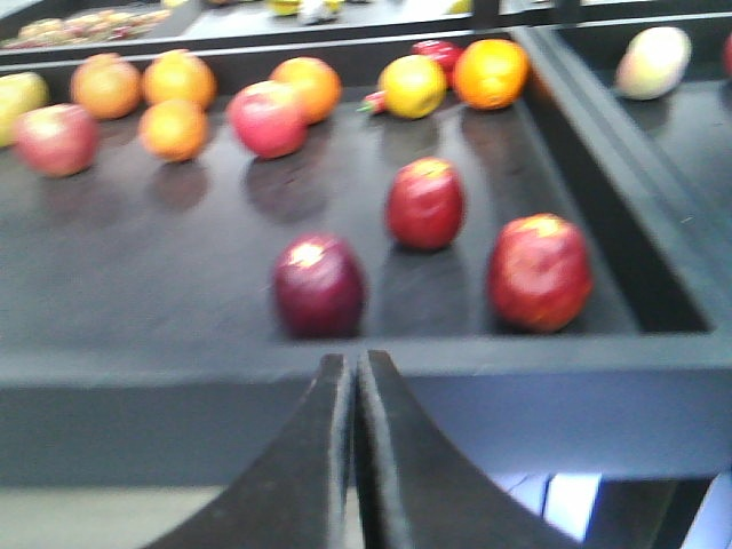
Query: How about the bright apple @ <540, 273>, does it exceed 200 mm across? Write 1 for yes and 0 for no.
Result: 0
Query: Along the viewing direction, how far away is the dark apple @ <318, 287>?
Result: 406 mm.
